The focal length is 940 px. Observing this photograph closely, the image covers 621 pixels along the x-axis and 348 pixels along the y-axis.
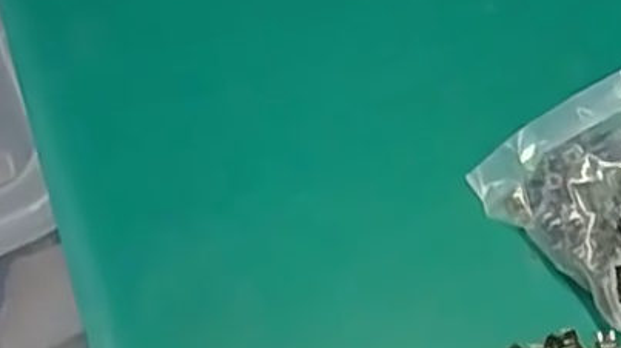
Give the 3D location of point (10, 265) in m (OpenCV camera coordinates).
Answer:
(-0.311, 0.093, 1.042)

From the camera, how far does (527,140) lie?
0.364 m

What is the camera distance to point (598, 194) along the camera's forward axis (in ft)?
1.120

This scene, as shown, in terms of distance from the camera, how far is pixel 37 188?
85.8 cm

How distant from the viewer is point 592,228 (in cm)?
34.1

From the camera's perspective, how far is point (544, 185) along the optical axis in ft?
1.184

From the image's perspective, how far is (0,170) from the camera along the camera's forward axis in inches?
34.96

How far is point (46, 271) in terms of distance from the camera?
1049mm

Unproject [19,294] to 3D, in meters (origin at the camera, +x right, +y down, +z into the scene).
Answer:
(-0.304, 0.125, 1.053)

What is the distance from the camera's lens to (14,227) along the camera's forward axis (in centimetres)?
85.5

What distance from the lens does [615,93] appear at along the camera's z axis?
1.121 ft

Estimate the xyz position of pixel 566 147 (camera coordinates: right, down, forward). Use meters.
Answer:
(0.099, -0.010, 0.356)
